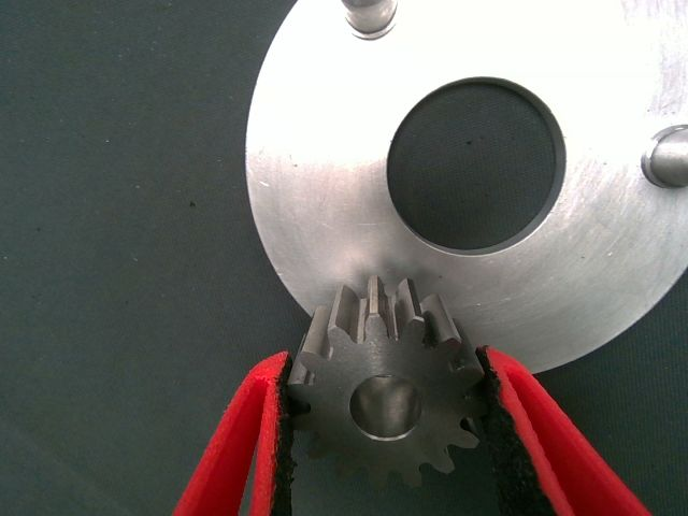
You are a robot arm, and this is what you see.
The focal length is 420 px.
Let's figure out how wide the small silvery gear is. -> 1.5 inches
